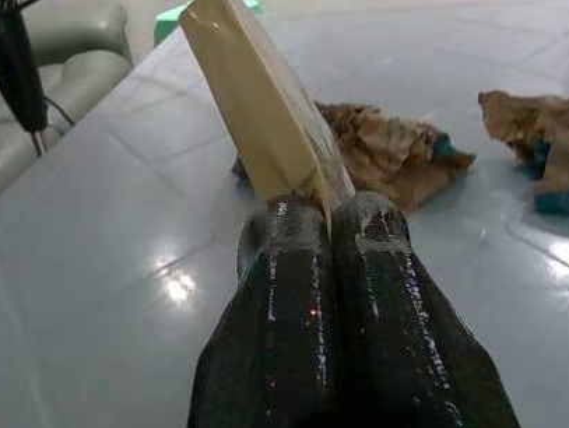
How far would I have to move to get from the carton at [256, 95] to the surface at [168, 304] in a straight line (cm)? Format: JSON
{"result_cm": 16.1}

How far is the carton at [256, 95] from me, looking through this camera (cm)? Format: JSON
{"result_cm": 13.1}

Range to the surface at [16, 216] (cm)? Format: JSON
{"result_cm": 35.6}

Work out how far the surface at [165, 237] is from the camera's viewpoint. Use cm. Format: JSON
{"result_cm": 31.9}

Depth difference? the surface at [109, 286] vs. the surface at [165, 375]. Use cm. Format: JSON
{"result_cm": 5.5}

Has the surface at [168, 304] got more than 10 cm of space between it and the camera? Format: JSON
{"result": true}

How far does the camera sit from the surface at [497, 286] (cm)? Format: JSON
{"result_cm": 26.0}

Between the surface at [109, 286] and the surface at [385, 227], how far is it (cm)? Format: JSON
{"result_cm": 22.9}

